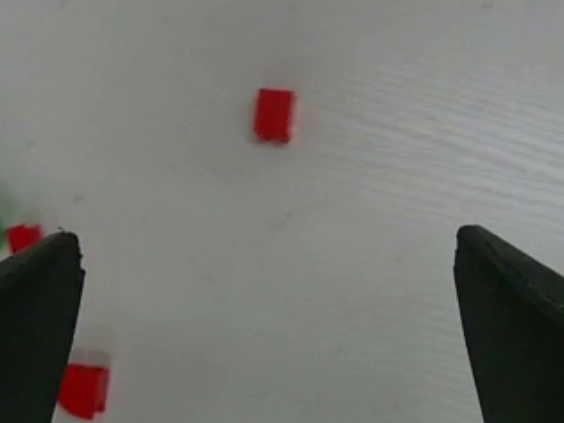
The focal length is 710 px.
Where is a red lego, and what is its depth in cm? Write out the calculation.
Position in the image: (274, 108)
Opposite edges: (271, 140), (276, 90)
Apparent size = √((276 − 271)² + (140 − 90)²) = 50 px
Real size ≈ 2.2 cm
Distance = focal length × real size ÷ apparent size = 710 × 2.2 ÷ 50 = 31.2 cm
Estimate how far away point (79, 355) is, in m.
0.310
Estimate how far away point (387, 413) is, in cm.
29.6
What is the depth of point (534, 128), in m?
0.306
